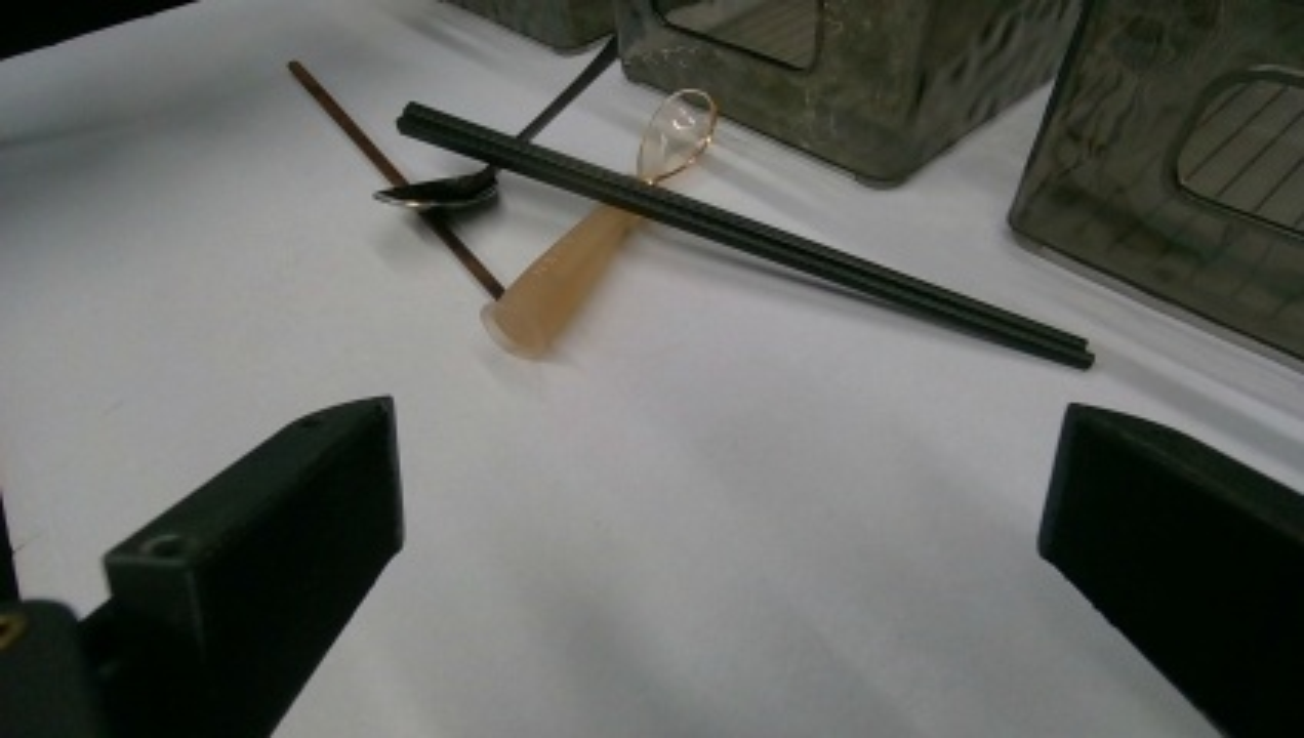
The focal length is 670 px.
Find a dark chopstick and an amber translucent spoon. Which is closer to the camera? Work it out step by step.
Dark chopstick: pixel (432, 127), depth ≈ 23.9 cm
Amber translucent spoon: pixel (527, 318), depth ≈ 19.0 cm
Comparison: 19.0 < 23.9
Closer: amber translucent spoon
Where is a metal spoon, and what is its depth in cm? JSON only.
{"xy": [450, 192], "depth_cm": 24.0}
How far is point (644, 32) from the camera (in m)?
0.28
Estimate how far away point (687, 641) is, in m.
0.14
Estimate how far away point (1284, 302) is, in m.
0.16
